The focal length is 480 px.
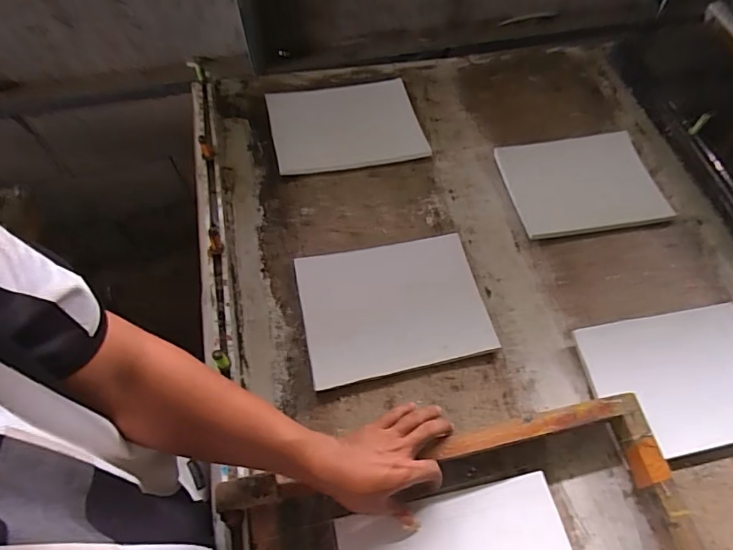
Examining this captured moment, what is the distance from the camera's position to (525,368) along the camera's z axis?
0.676 meters

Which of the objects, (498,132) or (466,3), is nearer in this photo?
(498,132)

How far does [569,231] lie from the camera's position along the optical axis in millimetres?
776

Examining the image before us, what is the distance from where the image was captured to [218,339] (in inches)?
26.06

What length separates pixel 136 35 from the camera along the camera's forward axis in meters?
1.125

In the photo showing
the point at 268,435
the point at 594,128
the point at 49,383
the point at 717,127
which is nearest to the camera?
the point at 49,383

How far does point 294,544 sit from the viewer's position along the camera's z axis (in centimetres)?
56.6

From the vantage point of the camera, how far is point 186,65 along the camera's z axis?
1187 mm

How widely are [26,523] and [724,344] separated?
0.795 meters

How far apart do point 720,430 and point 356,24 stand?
1.125 metres

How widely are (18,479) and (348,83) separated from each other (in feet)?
2.707

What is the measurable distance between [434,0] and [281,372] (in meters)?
1.010

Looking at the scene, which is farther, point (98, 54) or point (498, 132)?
point (98, 54)

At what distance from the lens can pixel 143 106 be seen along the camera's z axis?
1.245 metres

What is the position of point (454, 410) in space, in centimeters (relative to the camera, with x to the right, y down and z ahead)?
(12.2, 18.7, 64.9)

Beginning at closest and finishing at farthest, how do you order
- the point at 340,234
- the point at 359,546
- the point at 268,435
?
the point at 268,435 < the point at 359,546 < the point at 340,234

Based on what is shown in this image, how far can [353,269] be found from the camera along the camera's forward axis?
0.749 metres

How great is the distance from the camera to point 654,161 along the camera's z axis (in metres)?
0.865

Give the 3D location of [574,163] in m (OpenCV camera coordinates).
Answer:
(0.373, -0.198, 0.837)

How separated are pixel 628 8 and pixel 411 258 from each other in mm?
1039

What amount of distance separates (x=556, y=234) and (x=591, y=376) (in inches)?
9.42

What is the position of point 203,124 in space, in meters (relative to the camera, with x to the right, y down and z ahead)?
(-0.278, -0.260, 0.861)

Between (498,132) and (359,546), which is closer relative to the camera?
(359,546)
